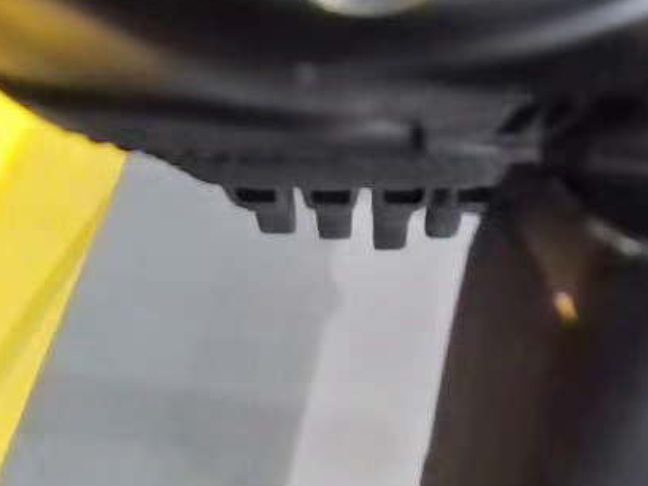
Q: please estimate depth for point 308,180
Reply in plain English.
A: 7.7 centimeters from the camera.
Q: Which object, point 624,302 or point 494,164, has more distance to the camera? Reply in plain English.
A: point 494,164
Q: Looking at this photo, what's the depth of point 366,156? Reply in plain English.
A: It's about 6.5 centimeters away.
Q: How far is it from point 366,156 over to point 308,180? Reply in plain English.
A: Looks like 1.5 centimeters.
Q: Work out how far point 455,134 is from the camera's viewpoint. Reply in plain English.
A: Close to 5.8 centimeters.
